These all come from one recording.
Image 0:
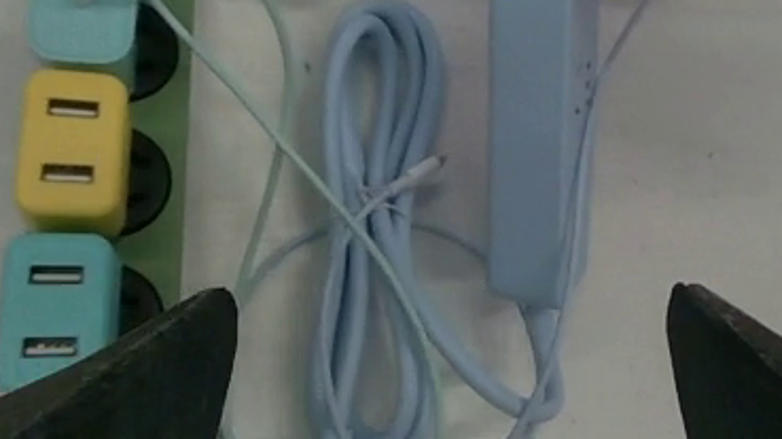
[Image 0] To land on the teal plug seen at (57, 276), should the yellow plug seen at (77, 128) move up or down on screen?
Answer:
Down.
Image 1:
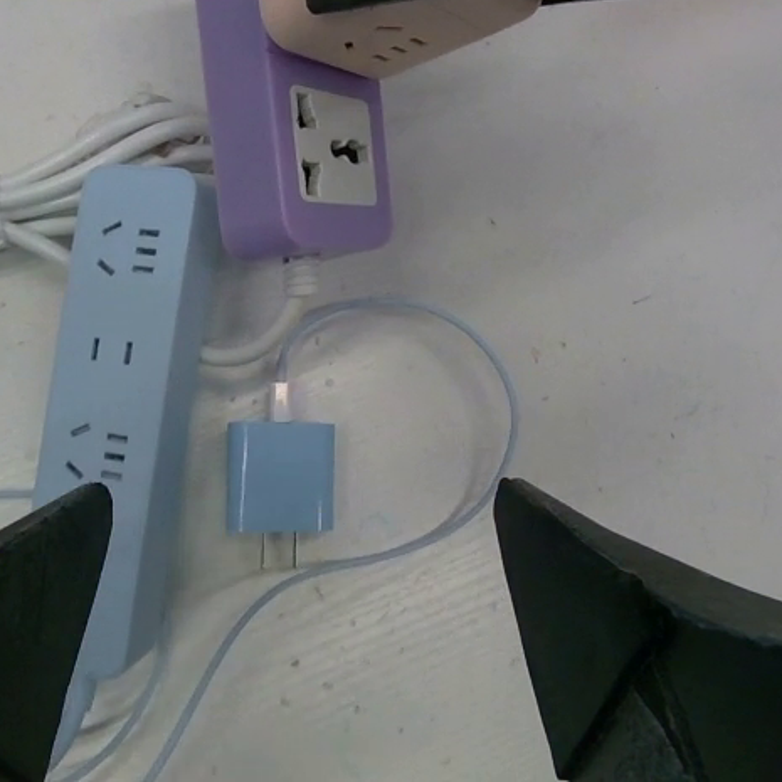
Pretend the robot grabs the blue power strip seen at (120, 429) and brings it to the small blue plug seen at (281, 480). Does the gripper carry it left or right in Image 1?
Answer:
Right.
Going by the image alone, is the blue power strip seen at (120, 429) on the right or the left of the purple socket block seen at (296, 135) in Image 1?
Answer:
Left.
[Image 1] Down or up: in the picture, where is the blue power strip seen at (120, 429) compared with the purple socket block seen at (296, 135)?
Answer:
Down.
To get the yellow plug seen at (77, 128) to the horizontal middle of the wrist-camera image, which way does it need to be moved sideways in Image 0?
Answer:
Right.
